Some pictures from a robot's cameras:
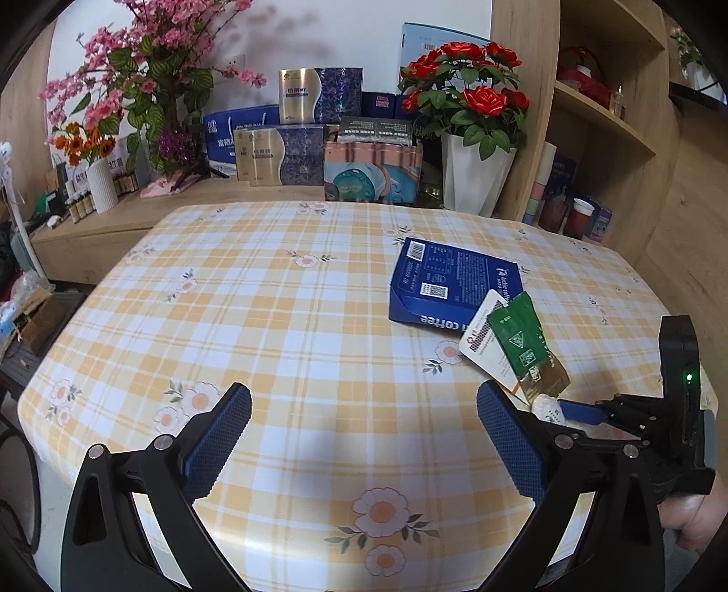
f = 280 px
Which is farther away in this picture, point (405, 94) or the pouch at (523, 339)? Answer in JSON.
{"estimate": "point (405, 94)"}
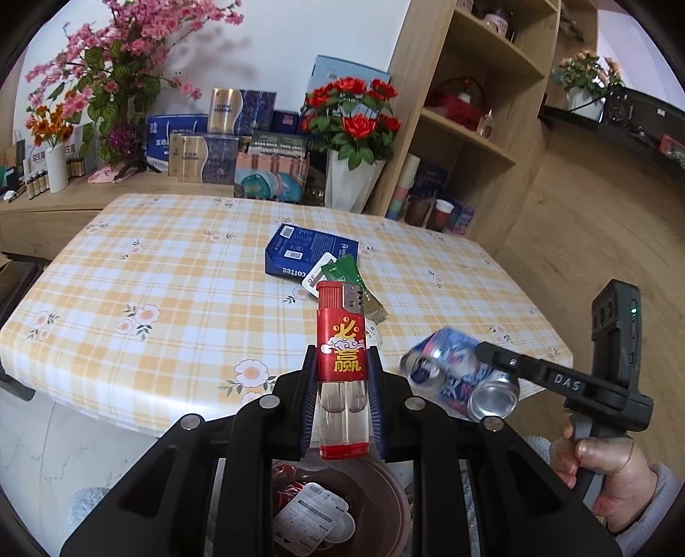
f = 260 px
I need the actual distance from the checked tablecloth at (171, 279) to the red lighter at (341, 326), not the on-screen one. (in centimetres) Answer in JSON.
{"estimate_cm": 35.0}
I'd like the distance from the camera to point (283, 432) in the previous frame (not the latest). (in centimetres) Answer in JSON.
{"estimate_cm": 19.5}
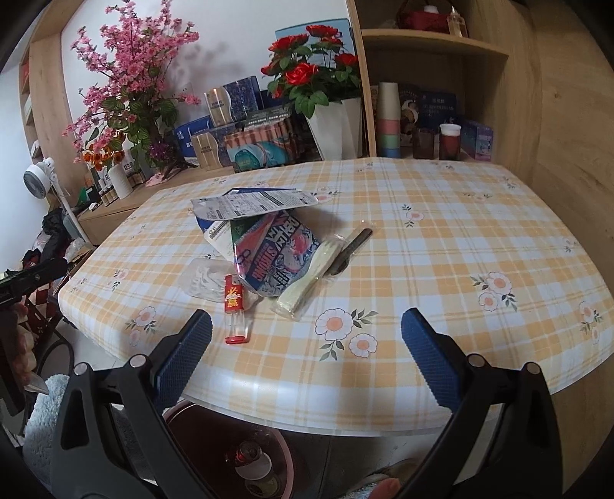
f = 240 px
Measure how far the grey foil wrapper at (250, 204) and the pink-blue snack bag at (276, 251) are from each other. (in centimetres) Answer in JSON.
{"estimate_cm": 7.8}
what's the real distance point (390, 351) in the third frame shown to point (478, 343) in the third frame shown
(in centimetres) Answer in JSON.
{"estimate_cm": 9.5}
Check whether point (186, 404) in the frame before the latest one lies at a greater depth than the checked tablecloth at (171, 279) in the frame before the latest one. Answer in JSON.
{"estimate": false}
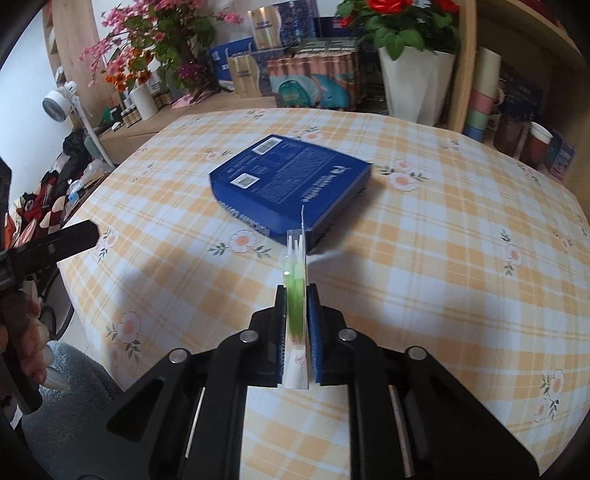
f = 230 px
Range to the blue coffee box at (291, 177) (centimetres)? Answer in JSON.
{"estimate_cm": 22.8}
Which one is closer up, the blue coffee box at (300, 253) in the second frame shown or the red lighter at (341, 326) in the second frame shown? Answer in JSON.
{"estimate": "red lighter"}
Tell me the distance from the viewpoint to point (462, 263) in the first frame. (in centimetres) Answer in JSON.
{"estimate_cm": 31.8}
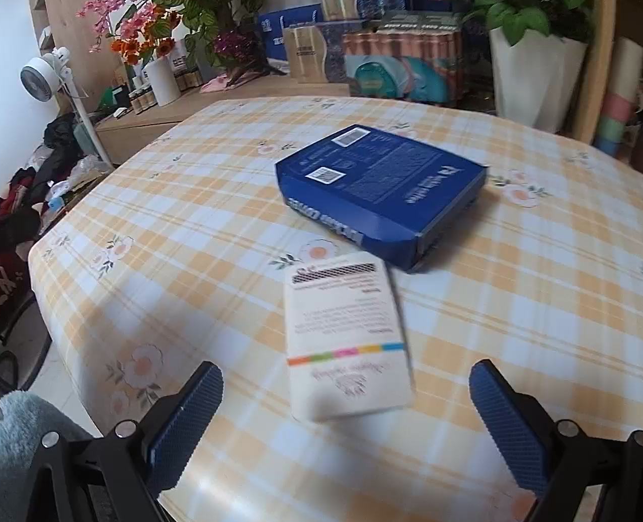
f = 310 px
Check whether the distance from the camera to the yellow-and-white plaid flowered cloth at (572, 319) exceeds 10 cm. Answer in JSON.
{"estimate": true}
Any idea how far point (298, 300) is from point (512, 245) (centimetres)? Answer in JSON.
{"estimate_cm": 17.5}
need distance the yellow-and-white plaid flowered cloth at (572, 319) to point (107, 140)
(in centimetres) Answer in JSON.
{"estimate_cm": 178.9}
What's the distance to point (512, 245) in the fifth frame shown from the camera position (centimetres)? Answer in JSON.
{"estimate_cm": 21.8}
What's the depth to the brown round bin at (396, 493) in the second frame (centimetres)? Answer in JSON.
{"estimate_cm": 32.0}
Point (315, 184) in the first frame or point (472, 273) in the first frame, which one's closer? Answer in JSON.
{"estimate": "point (472, 273) in the first frame"}
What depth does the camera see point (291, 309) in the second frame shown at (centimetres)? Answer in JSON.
{"estimate_cm": 37.7}
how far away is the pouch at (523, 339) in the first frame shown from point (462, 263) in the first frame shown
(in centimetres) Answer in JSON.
{"estimate_cm": 13.1}
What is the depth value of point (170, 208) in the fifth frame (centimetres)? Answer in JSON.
{"estimate_cm": 33.7}
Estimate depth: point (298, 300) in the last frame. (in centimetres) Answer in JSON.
{"estimate_cm": 20.0}
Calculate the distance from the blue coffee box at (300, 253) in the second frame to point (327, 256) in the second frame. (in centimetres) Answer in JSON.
{"estimate_cm": 5.7}
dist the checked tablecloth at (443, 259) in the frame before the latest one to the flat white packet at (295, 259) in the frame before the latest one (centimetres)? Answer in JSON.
{"estimate_cm": 15.9}
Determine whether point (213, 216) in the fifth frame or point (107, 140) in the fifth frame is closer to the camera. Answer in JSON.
{"estimate": "point (213, 216) in the fifth frame"}
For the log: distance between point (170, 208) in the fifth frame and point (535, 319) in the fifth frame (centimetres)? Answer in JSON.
{"estimate_cm": 37.9}
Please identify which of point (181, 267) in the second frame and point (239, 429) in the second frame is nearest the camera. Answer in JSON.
{"estimate": "point (239, 429) in the second frame"}
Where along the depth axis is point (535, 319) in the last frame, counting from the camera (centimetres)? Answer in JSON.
{"estimate_cm": 17.2}
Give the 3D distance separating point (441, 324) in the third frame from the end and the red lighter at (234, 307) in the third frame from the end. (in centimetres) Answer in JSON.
{"estimate_cm": 22.1}
